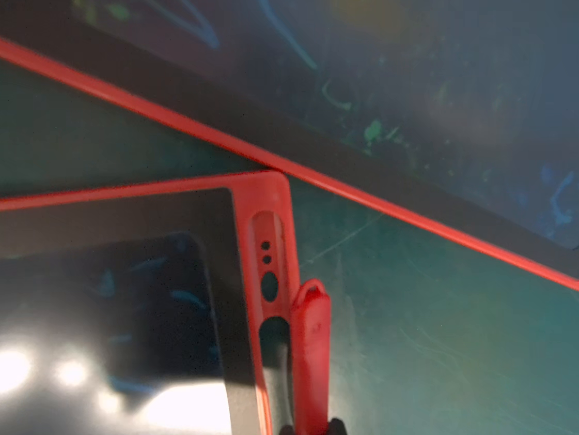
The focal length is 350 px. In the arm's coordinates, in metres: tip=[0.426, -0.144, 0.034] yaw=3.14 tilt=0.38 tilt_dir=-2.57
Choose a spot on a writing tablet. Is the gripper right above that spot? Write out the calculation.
Writing tablet: pixel (32, 325)
Going straight down, the gripper lands at: (292, 391)
Offset right in the image ~ -0.063 m
Offset up in the image ~ 0.033 m
Image right, in the arm's axes = (cos(yaw), sin(yaw)) = (cos(3.14), sin(3.14)) = (-1.000, 0.002)
Image up, in the arm's axes = (-sin(yaw), cos(yaw)) = (-0.002, -1.000)
Move = offset right * image right + offset up * image up = -0.063 * (-1.000, 0.002) + 0.033 * (-0.002, -1.000) = (0.063, -0.033) m
Goal = tip + move = (0.426, -0.144) + (0.063, -0.033) = (0.489, -0.177) m
Length of the move = sqrt(0.063**2 + (-0.033)**2) = 0.071 m
Lined up (within 0.02 m)? 0.071 >= 0.02, so no
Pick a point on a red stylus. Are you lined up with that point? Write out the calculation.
Red stylus: pixel (311, 351)
Going straight down, the gripper lands at: (292, 391)
Offset right in the image ~ -0.002 m
Offset up in the image ~ 0.029 m
Image right, in the arm's axes = (cos(yaw), sin(yaw)) = (cos(3.14), sin(3.14)) = (-1.000, 0.002)
Image up, in the arm's axes = (-sin(yaw), cos(yaw)) = (-0.002, -1.000)
Move = offset right * image right + offset up * image up = -0.002 * (-1.000, 0.002) + 0.029 * (-0.002, -1.000) = (0.002, -0.029) m
Goal = tip + move = (0.426, -0.144) + (0.002, -0.029) = (0.428, -0.173) m
Length of the move = sqrt(0.002**2 + (-0.029)**2) = 0.029 m
Lined up (within 0.02 m)? 0.029 >= 0.02, so no
